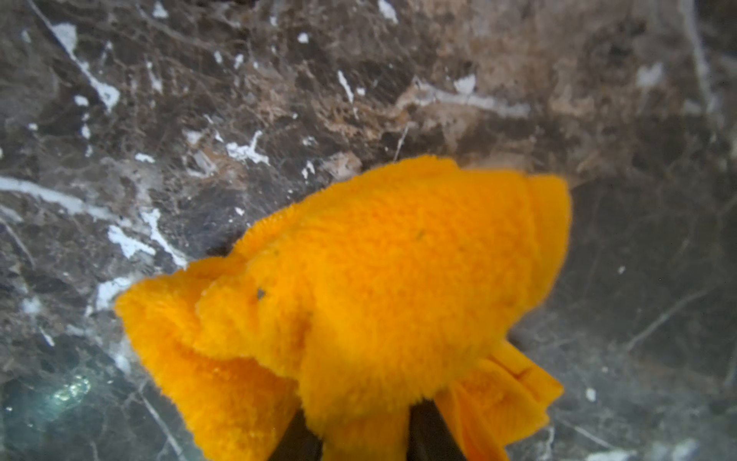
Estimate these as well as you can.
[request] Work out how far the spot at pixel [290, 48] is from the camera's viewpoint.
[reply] 9.1 centimeters.
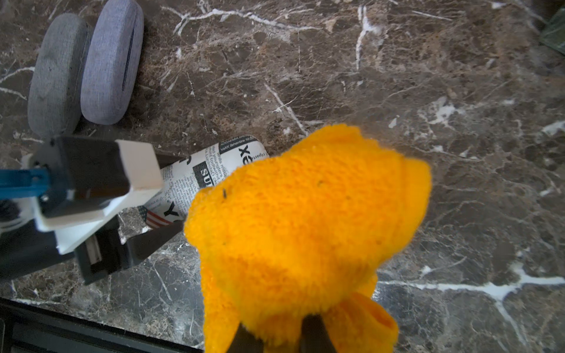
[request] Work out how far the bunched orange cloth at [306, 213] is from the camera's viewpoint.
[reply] 6.6 centimeters.
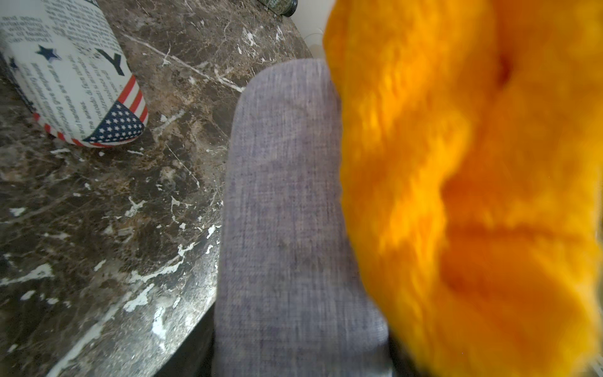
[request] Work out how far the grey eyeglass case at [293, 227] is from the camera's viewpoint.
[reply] 7.1 centimeters.
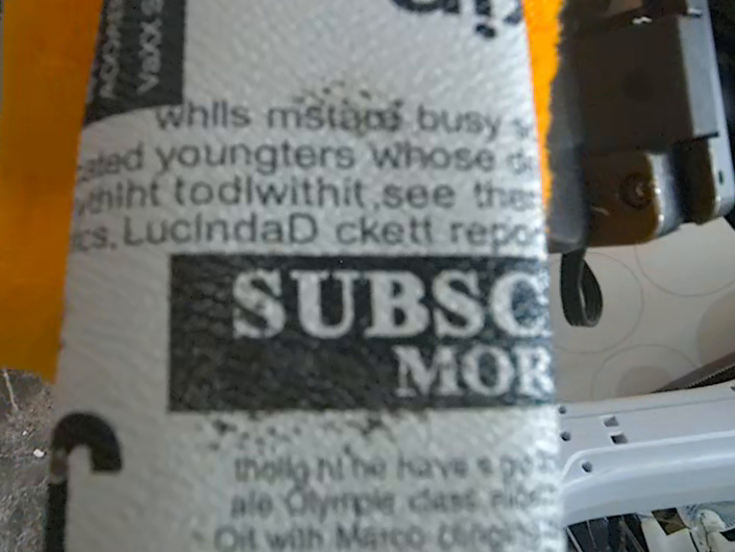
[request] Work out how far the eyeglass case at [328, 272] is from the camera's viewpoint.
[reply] 7.8 centimeters.
